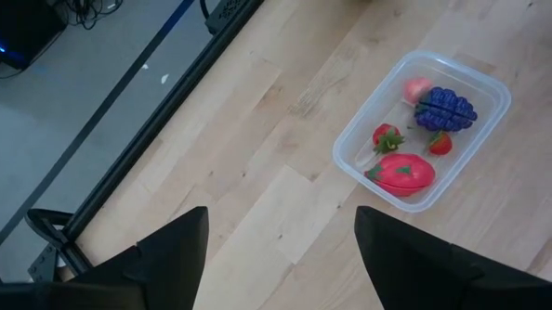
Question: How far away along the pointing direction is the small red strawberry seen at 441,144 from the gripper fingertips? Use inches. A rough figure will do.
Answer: Something like 9 in.

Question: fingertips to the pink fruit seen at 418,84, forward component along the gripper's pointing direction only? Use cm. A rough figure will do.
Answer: Approx. 28 cm.

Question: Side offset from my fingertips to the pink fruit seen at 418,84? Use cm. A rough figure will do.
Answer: 18 cm right to line up with the pink fruit seen at 418,84.

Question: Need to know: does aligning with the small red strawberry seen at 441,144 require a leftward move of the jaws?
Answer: no

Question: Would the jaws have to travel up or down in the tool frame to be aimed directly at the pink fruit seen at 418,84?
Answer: To aim directly at the pink fruit seen at 418,84, the end effector must shift, in its own frame, up.

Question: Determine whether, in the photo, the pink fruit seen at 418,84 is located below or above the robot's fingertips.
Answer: The pink fruit seen at 418,84 appears above the robot's fingertips in the photo.

